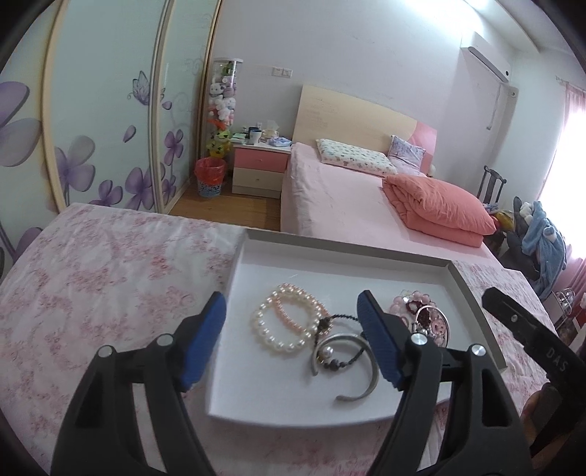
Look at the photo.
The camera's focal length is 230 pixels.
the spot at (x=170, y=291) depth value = 20.7 centimetres
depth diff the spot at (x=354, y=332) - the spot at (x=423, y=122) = -162.4 centimetres
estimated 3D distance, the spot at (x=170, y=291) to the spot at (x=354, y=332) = 19.7 centimetres
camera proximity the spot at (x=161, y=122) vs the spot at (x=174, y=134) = the spot at (x=161, y=122)
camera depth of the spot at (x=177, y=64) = 99.8 centimetres
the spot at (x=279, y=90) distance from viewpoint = 168.6 centimetres
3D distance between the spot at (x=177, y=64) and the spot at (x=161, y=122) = 44.1 centimetres
